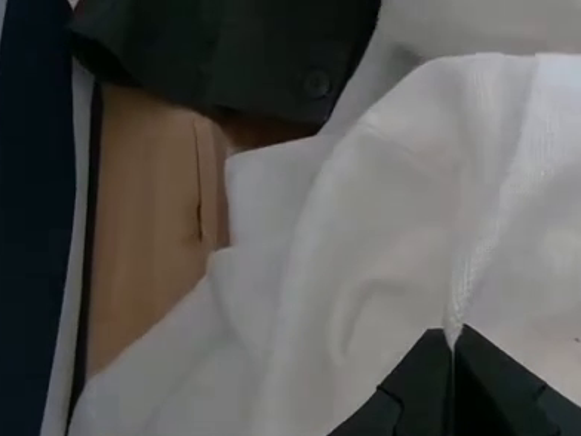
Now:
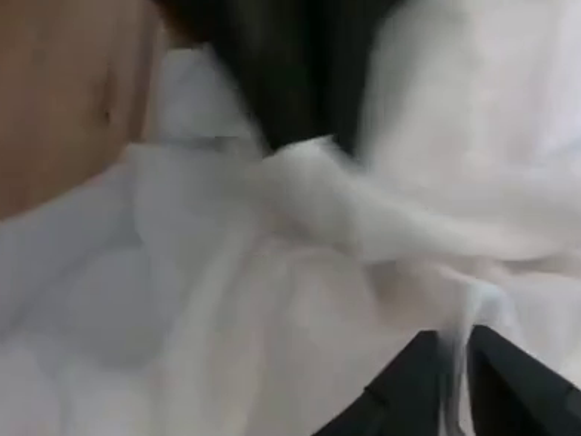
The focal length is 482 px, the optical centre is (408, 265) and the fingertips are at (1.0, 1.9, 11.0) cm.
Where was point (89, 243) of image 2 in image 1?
[199, 349]
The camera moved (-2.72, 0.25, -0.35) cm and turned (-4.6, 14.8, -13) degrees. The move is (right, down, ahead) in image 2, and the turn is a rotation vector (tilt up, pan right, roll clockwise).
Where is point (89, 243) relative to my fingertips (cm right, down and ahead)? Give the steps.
Same point in image 1: (199, 349)
Lens distortion: small
Without the rotation = (199, 349) rotated by (4.6, -14.8, 13) degrees = (19, 248)
Parallax in x = 19 - 89 = -70 px
Pixels from centre = 19 - 408 = -389 px
Depth = (focal length × move right - pixels from centre × move ahead) / parallax = (482 × (-2.72) - (-389) × (-0.35)) / (-70) = (-1311.04 - 136.15) / (-70) = -1447.19 / (-70) = 20.7 cm
Right of the camera ≈ -13.9 cm
Down from the camera ≈ -1.0 cm
Offset = (right, down, depth) - fingertips = (-13.9, -1.0, 20.7) - (1.0, 1.9, 11.0) = (-14.9, -2.9, 9.7) cm
Between the fingers? no
